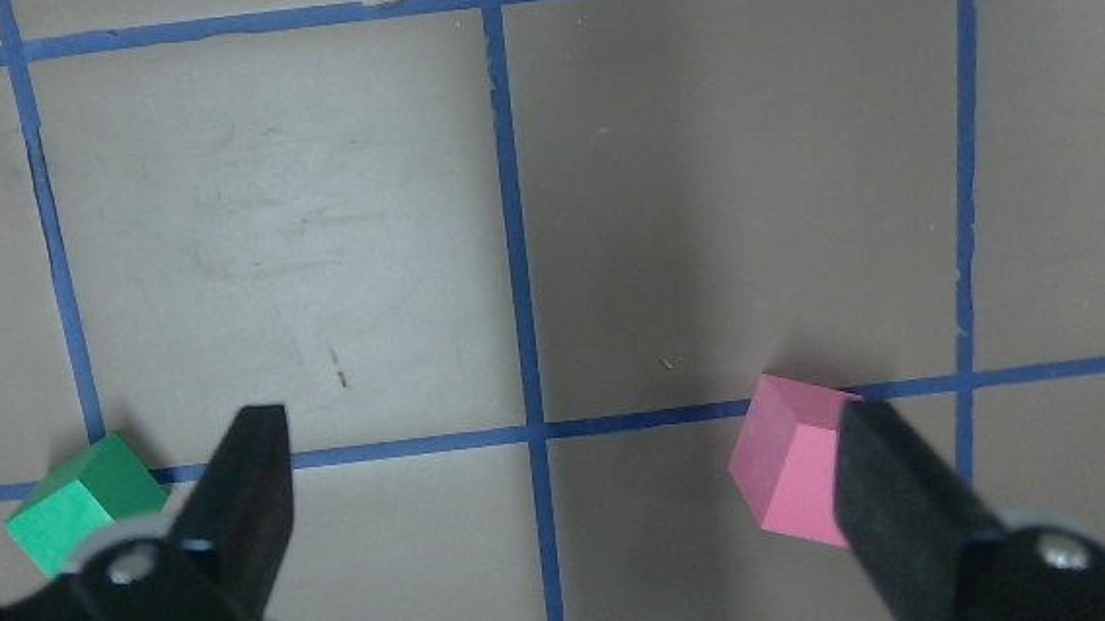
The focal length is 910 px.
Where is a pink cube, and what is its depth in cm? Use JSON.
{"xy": [782, 464], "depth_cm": 44.8}
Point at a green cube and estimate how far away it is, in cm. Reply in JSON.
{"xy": [102, 487], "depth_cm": 46.1}
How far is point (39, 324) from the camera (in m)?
0.482
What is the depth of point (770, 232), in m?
0.483
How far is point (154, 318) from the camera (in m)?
0.483
